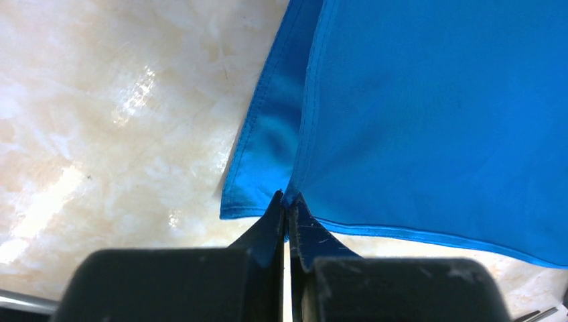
Input: quick check: the spot at pixel (77, 60) or the spot at pixel (143, 182) closer to cam?
Output: The spot at pixel (77, 60)
Input: What's the depth of the spot at pixel (382, 78) in this frame, in cm?
Output: 17.8 cm
Input: Please compute the straight-line distance between the spot at pixel (77, 60) and the spot at pixel (84, 251). Give it in cm.
Output: 12.9 cm
Input: i need the depth for the spot at pixel (396, 127)
Give it in cm.
Output: 20.2 cm
